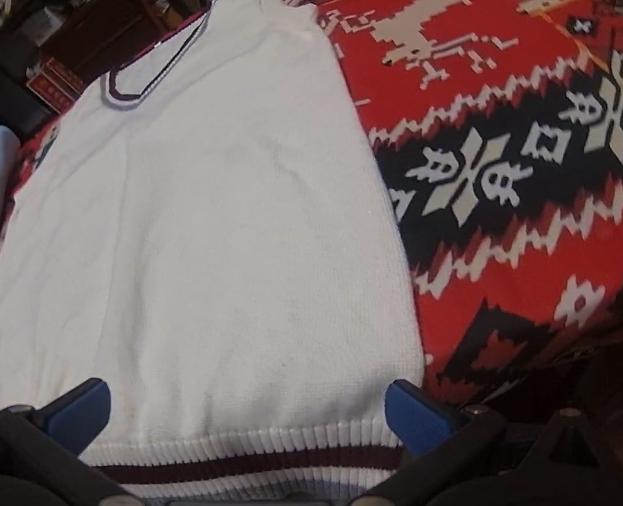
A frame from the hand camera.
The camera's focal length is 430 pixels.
Prompt: For this image, determine the depth of the spot at (326, 366). I need it in cm.
Response: 18.2 centimeters

Prompt: Range to the spot at (154, 190)? I need it in cm.
Response: 30.6 centimeters

Prompt: Estimate the distance from the camera to the spot at (53, 221). I need it in cm.
Response: 37.3 centimeters

Prompt: What's the distance between the spot at (306, 292) and the spot at (154, 190)? I need it in cm.
Response: 16.8 centimeters

Prompt: Distance of the spot at (397, 404) from the lens? I need it in cm.
Response: 12.7 centimeters

Prompt: Which is closer to the camera if you compare the spot at (96, 341) and the spot at (306, 292)?
Response: the spot at (306, 292)

Prompt: In three-dimensional space, how far apart are the spot at (326, 366) and the spot at (154, 101)? I need it in cm.
Response: 34.2 centimeters

